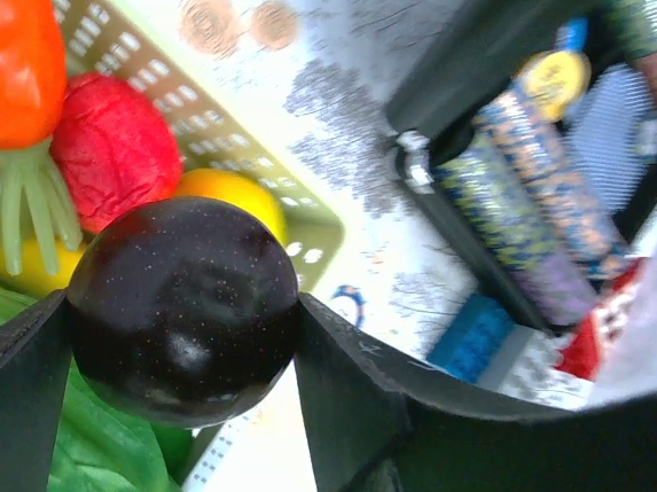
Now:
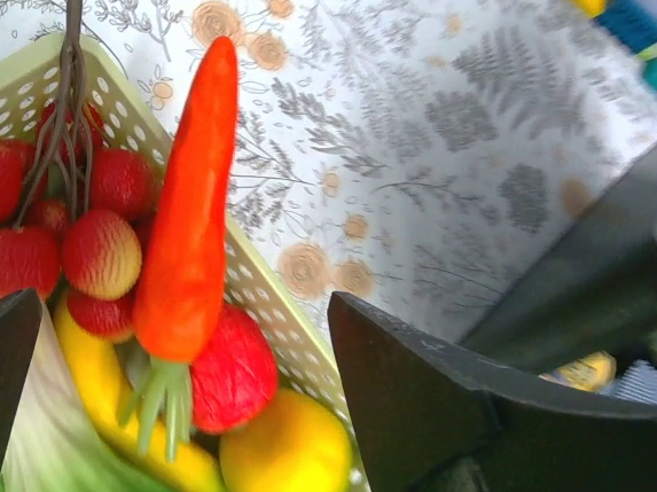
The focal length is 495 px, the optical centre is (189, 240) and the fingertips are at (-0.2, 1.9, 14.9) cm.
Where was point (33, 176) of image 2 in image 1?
out of view
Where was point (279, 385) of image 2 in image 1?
[188, 164]
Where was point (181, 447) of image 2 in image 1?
[68, 256]
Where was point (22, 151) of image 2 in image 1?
out of view
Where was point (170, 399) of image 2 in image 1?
[30, 200]
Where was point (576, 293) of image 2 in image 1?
out of view
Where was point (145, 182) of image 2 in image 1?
out of view
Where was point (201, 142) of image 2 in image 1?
out of view
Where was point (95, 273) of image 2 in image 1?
out of view
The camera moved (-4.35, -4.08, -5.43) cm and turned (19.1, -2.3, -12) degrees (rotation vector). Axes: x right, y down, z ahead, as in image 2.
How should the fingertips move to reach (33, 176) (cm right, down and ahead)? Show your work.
Match in image 1: out of view, so can't triangulate
Depth by eye ≈ 22.9 cm
Right of the camera = (x - centre x) · depth / focal length = (33 - 189) · 22.9 / 495 = -7.2 cm
Down from the camera = (y - centre y) · depth / focal length = (176 - 240) · 22.9 / 495 = -3.0 cm
From the fingertips = (right, down, depth) - fingertips = (-7.2, -3.0, 22.9) - (-0.2, 1.9, 14.9) = (-7.0, -4.9, 8.0) cm
Between the fingers? no
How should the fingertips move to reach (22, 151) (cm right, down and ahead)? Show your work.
Match in image 1: out of view, so can't triangulate
Depth by eye ≈ 24.5 cm
Right of the camera = (x - centre x) · depth / focal length = (22 - 189) · 24.5 / 495 = -8.3 cm
Down from the camera = (y - centre y) · depth / focal length = (151 - 240) · 24.5 / 495 = -4.4 cm
From the fingertips = (right, down, depth) - fingertips = (-8.3, -4.4, 24.5) - (-0.2, 1.9, 14.9) = (-8.1, -6.3, 9.6) cm
Between the fingers? no
